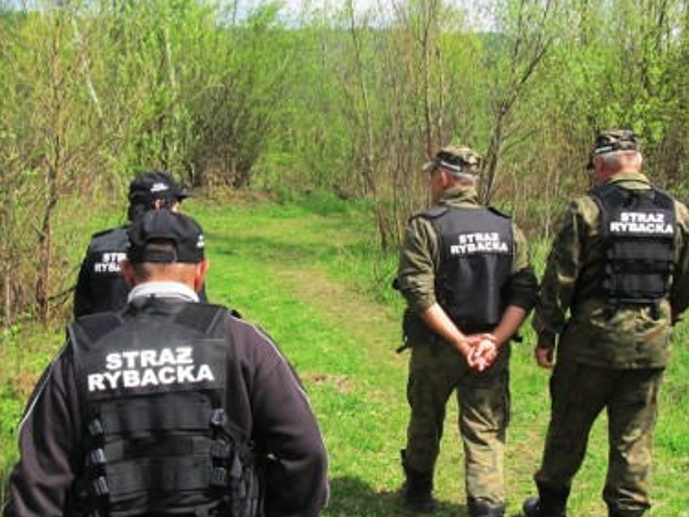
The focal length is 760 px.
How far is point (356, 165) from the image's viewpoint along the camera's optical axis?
69.6 ft

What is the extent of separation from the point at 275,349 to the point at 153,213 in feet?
1.65

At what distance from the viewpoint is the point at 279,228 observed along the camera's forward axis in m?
18.2

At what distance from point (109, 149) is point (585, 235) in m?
5.62

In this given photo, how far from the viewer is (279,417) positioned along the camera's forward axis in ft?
6.72

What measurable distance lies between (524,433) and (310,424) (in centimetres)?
413

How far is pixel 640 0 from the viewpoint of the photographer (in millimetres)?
13005

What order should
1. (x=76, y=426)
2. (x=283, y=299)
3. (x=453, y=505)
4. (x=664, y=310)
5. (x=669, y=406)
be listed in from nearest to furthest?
(x=76, y=426)
(x=664, y=310)
(x=453, y=505)
(x=669, y=406)
(x=283, y=299)

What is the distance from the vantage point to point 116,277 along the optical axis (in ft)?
13.0

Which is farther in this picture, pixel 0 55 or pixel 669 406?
pixel 0 55

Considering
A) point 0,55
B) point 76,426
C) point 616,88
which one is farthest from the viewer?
point 616,88

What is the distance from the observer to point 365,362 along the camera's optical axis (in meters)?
7.75

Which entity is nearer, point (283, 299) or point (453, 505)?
point (453, 505)

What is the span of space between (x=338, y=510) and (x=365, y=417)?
1.59m

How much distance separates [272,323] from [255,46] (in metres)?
14.2

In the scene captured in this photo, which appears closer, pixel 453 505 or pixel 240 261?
pixel 453 505

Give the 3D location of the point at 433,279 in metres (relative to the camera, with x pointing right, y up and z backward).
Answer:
(0.45, -0.10, -3.90)

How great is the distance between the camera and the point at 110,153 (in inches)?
317

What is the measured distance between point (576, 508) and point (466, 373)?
1.31 meters

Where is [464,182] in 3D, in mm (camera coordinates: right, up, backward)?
(623, 398, -3970)

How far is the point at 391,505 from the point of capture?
15.0ft

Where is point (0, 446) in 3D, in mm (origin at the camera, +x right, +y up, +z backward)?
(-2264, -1235, -4976)

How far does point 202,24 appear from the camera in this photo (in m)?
19.0
